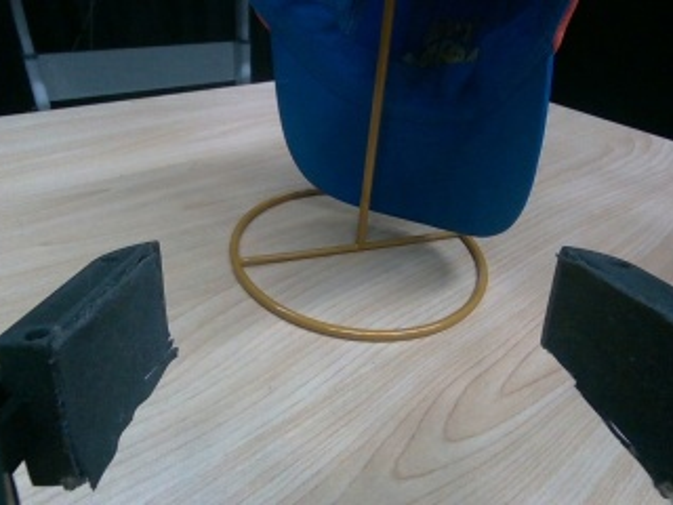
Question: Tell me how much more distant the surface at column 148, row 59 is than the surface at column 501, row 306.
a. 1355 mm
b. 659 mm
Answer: a

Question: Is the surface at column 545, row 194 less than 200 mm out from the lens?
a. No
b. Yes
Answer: a

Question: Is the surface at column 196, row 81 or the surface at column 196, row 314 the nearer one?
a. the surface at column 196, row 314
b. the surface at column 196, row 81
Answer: a

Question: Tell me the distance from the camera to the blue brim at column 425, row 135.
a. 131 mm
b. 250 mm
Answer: b

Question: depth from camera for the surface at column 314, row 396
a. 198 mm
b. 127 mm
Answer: a

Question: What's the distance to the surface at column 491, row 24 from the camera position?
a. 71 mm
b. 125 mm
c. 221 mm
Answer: c

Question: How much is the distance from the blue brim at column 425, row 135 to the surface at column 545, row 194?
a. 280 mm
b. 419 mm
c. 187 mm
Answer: c

